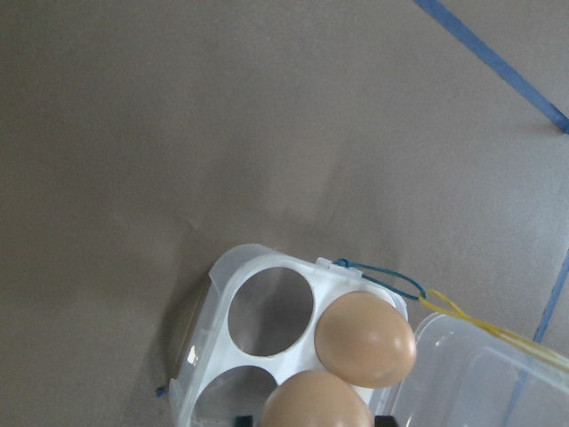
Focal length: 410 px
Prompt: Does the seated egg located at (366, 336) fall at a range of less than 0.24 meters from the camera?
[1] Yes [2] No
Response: 1

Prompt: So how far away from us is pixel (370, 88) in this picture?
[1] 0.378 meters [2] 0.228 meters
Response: 2

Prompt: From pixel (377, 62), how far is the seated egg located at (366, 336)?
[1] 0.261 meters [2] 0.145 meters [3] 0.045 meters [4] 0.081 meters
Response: 2

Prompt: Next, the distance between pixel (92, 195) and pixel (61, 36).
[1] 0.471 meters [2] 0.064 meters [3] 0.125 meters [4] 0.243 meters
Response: 2

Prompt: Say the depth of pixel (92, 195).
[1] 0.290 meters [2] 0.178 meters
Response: 2

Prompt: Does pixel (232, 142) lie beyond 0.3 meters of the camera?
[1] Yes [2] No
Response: 2

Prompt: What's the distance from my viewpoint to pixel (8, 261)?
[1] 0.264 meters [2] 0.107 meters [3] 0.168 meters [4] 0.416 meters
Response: 3

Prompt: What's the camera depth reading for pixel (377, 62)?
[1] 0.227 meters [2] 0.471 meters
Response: 1

